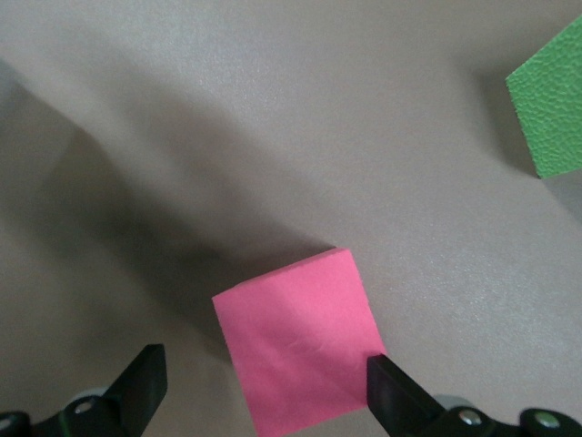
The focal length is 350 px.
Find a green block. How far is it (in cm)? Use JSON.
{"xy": [544, 86], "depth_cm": 16.9}
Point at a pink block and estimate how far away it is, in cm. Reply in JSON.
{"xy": [300, 328], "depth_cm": 13.8}
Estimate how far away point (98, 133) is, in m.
0.212
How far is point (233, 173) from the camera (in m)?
0.205
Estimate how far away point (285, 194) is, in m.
0.202
